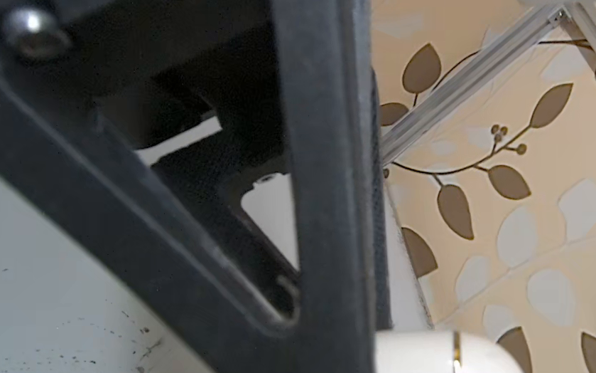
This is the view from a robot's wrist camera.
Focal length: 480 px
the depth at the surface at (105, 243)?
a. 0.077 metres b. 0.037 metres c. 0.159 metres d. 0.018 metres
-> a.
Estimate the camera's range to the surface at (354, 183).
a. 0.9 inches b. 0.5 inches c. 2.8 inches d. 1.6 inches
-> c.
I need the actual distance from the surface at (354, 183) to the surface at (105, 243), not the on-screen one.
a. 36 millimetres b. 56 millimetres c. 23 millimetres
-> a.
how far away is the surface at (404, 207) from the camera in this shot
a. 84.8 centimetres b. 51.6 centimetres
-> a.
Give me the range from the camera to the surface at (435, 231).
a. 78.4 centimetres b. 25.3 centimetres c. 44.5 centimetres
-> a.
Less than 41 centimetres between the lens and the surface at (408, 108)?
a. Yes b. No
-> b.
